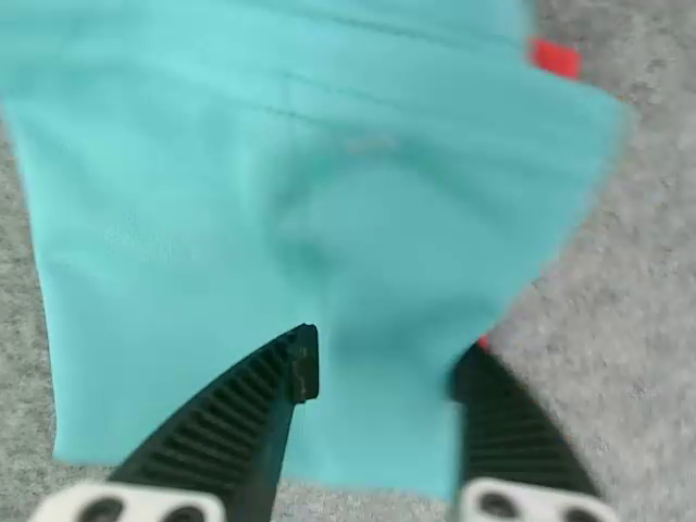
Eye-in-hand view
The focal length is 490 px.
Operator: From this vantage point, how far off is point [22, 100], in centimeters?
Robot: It's about 15.7 centimeters away.
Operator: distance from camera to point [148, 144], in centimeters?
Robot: Depth: 16.3 centimeters.
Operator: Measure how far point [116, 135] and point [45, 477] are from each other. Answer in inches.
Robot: roughly 5.7 inches
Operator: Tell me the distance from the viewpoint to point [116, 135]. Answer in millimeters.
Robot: Approximately 162 millimeters.
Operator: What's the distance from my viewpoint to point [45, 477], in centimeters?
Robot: I'd estimate 20.3 centimeters.
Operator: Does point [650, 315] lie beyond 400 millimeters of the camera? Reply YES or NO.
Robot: NO
